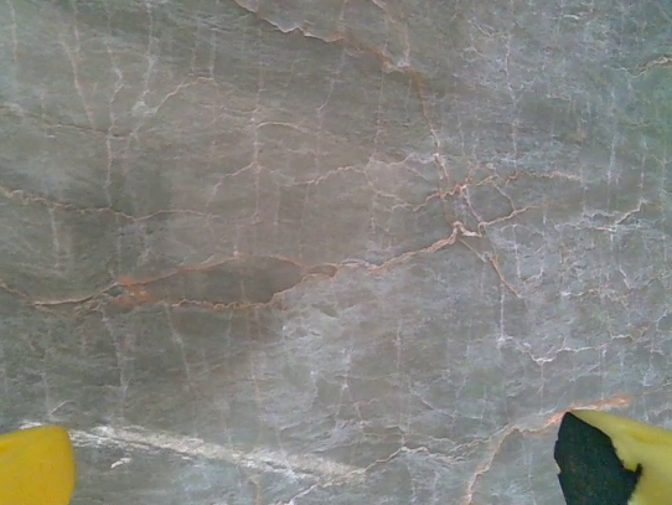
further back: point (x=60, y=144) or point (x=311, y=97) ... Point (x=311, y=97).
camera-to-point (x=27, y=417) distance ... 14 centimeters.
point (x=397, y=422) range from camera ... 19 centimeters.
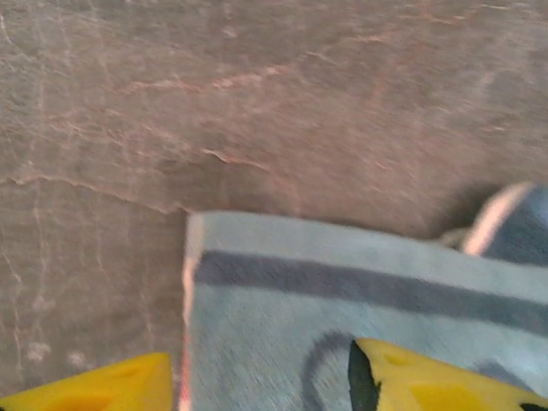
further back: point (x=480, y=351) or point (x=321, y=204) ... Point (x=321, y=204).
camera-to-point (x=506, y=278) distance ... 14 centimeters.
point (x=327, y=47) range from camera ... 14 centimeters.
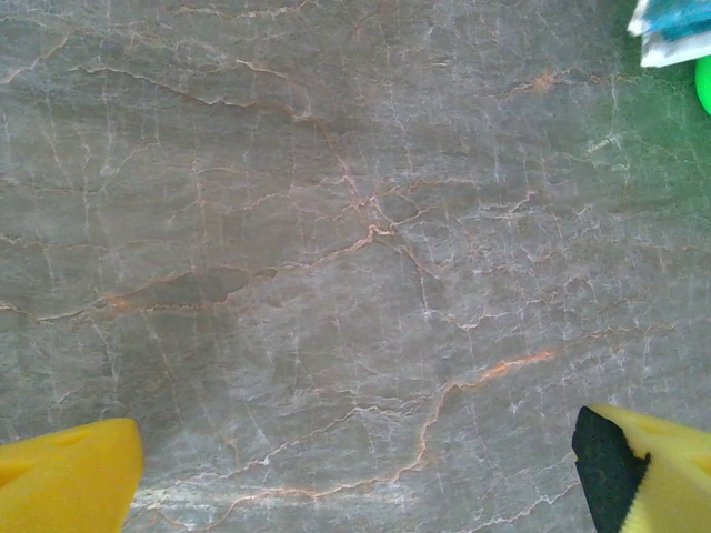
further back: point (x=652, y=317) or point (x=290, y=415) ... Point (x=652, y=317).
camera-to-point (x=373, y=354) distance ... 22 centimeters.
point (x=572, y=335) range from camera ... 27 centimeters.
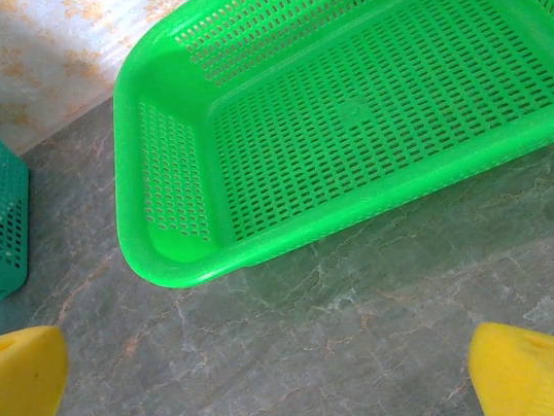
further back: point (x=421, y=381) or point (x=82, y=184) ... Point (x=82, y=184).
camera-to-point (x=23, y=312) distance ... 46 centimeters.
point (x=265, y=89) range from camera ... 41 centimeters.
